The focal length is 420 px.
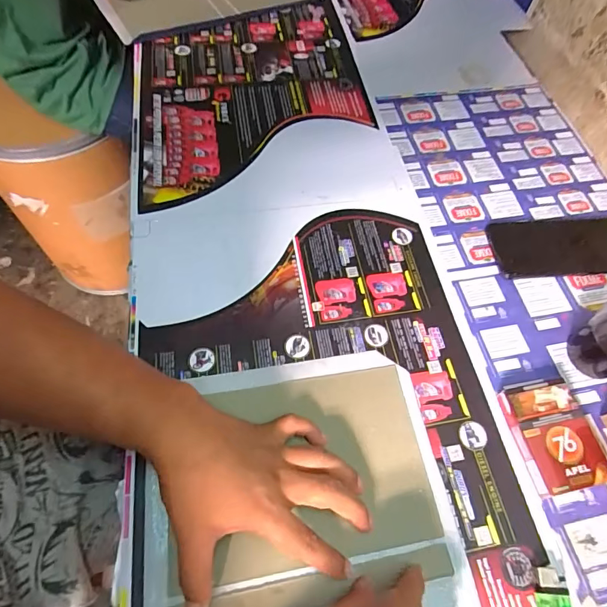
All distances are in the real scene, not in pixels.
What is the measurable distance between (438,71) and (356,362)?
1.849 feet

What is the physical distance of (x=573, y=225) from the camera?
502 millimetres

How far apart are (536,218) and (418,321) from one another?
22.0 cm

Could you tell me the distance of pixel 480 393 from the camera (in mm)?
400

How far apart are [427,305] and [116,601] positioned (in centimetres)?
35.9

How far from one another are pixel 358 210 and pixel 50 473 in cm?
40.4

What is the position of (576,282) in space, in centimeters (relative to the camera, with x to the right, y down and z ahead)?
(30.4, -2.4, 46.3)

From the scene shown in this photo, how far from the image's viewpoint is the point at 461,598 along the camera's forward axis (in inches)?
12.69

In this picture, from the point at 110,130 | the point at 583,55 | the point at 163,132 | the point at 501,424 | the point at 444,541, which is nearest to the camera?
the point at 444,541

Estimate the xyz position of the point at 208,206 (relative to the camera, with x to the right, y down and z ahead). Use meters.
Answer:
(-0.108, -0.112, 0.487)

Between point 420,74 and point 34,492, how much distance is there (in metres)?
0.77

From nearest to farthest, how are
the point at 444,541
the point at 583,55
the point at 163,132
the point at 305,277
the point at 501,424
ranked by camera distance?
1. the point at 444,541
2. the point at 501,424
3. the point at 305,277
4. the point at 163,132
5. the point at 583,55

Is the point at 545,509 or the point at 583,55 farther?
the point at 583,55

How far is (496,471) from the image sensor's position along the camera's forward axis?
1.204 feet

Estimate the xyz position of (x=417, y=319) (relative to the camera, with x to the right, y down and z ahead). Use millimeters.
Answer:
(118, 16, 435)

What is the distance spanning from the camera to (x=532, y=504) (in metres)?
0.35

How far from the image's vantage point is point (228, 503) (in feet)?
0.97

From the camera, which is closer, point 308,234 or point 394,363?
point 394,363

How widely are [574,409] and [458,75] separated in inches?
19.96

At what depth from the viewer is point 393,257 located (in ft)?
1.54

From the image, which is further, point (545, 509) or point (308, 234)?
point (308, 234)

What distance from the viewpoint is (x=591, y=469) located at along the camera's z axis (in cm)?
35.0

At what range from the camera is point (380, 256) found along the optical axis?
468mm
